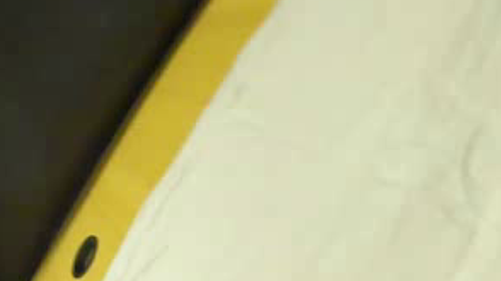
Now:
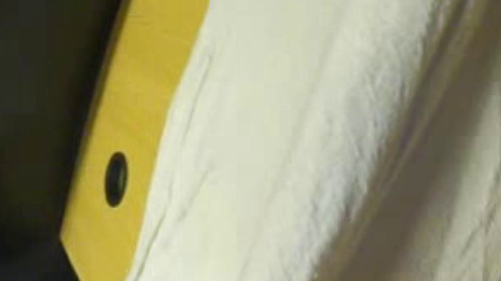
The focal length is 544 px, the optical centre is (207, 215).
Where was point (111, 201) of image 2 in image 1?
[75, 274]
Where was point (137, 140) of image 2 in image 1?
[110, 228]
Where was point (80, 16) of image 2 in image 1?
[95, 113]
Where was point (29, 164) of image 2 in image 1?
[15, 224]
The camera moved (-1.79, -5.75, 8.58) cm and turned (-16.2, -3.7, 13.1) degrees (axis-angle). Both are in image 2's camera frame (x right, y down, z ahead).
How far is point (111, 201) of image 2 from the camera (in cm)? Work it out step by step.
In image 1: (75, 274)
Lens distortion: too large to triangulate
Depth: about 53.4 cm
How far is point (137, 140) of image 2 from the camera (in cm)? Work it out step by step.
In image 1: (110, 228)
Lens distortion: too large to triangulate
Depth: about 49.3 cm
